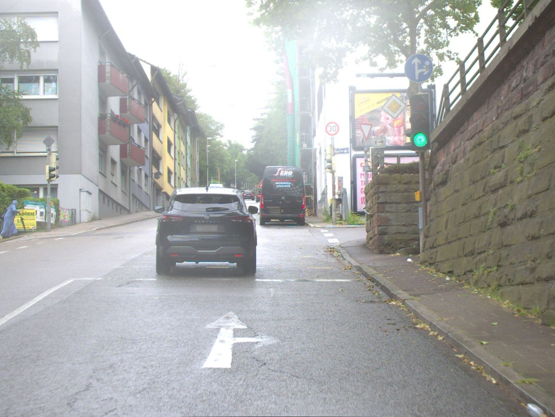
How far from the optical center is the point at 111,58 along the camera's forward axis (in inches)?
2643

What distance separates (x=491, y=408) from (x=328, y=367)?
7.85ft

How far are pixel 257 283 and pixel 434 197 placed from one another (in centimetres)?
570

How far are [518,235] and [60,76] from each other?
50.0 metres

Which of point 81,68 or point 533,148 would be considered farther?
point 81,68

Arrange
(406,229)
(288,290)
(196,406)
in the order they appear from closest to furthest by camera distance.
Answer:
(196,406), (288,290), (406,229)

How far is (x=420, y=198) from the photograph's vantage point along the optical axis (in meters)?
28.1

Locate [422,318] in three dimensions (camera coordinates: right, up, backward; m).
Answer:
(1.80, -1.36, -14.75)

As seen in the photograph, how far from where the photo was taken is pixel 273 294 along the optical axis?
17866mm

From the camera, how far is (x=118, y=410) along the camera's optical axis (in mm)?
8422

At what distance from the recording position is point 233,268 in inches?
814

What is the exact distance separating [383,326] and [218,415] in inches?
230

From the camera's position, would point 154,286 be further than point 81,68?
No

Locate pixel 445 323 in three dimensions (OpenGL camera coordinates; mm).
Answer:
(1907, -1298, -13518)

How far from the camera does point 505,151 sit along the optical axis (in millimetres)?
17213

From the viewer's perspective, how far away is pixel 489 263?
670 inches

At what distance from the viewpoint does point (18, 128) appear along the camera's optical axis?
54287 millimetres

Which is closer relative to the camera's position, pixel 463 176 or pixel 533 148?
pixel 533 148

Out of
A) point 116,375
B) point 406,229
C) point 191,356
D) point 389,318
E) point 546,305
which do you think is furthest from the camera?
point 406,229

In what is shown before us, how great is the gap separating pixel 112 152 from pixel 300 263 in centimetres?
4352

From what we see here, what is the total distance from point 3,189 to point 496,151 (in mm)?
33792

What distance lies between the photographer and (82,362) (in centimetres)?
1067

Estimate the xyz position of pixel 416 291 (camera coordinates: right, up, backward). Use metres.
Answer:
(2.06, -1.21, -17.62)
